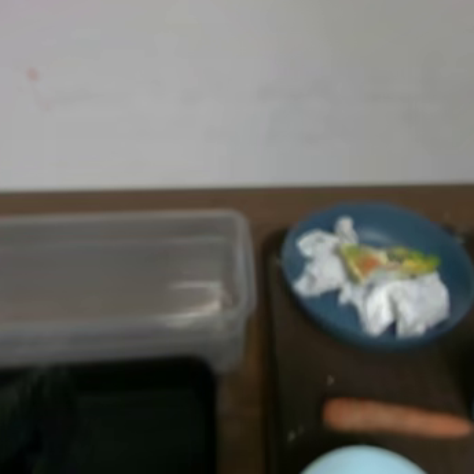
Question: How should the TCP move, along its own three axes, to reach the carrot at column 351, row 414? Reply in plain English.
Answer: Shift 6.1 centimeters right, 23.3 centimeters down and 19.7 centimeters forward.

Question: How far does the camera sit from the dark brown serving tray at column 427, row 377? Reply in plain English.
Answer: 42.6 centimeters or so.

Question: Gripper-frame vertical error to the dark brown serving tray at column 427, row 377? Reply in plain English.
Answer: The up/down move of the end effector in its own frame that lines it up with the dark brown serving tray at column 427, row 377 is 24.4 centimeters down.

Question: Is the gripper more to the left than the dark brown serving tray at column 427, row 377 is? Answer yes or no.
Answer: Yes.

